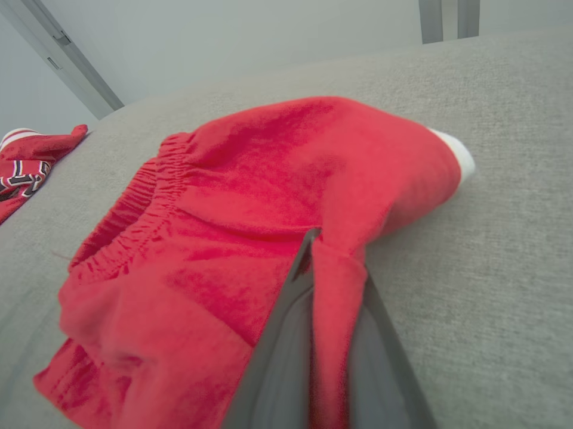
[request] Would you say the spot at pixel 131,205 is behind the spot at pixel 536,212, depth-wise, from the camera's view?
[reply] Yep
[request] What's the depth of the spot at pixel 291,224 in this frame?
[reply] 117 mm
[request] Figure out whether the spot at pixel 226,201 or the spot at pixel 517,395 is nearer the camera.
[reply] The spot at pixel 517,395
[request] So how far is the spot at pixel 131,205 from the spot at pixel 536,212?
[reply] 179 mm
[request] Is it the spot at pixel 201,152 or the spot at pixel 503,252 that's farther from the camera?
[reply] The spot at pixel 201,152
